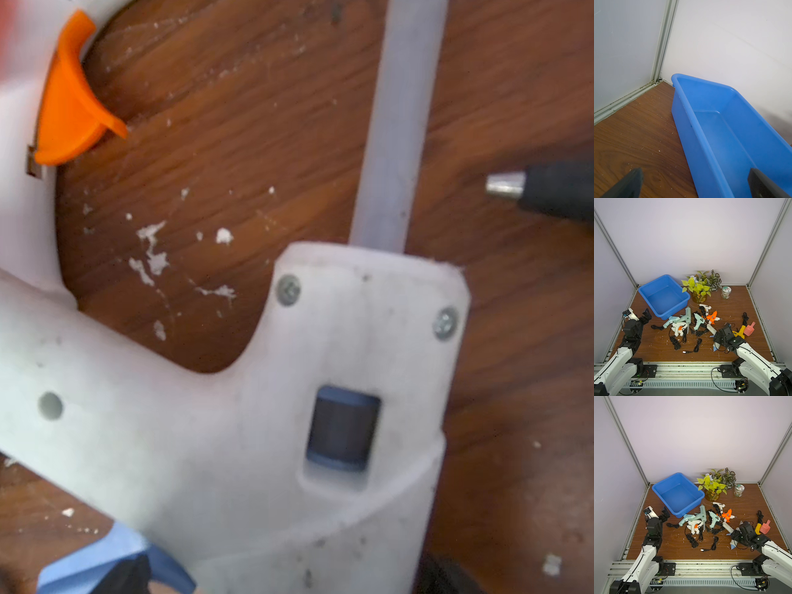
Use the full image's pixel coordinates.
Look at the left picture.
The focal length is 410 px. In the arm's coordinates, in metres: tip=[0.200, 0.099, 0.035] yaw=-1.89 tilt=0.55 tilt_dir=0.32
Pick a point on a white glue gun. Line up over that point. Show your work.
White glue gun: at (234, 438)
Going straight down, the gripper lands at: (291, 586)
Gap right in the picture ≈ -0.007 m
Gap up in the picture ≈ 0.035 m
Picture right, in the arm's axes = (cos(yaw), sin(yaw)) = (cos(-1.89), sin(-1.89)) = (-0.314, -0.949)
Picture up, in the arm's axes = (-sin(yaw), cos(yaw)) = (0.949, -0.314)
Move = gap right × picture right + gap up × picture up = -0.007 × (-0.314, -0.949) + 0.035 × (0.949, -0.314) = (0.035, -0.004) m
New position = tip + move = (0.200, 0.099) + (0.035, -0.004) = (0.235, 0.095) m
Distance to move = √(0.035² + (-0.004)²) = 0.035 m
Lined up before the move (within 0.02 m)? 0.035 ≥ 0.02, so no
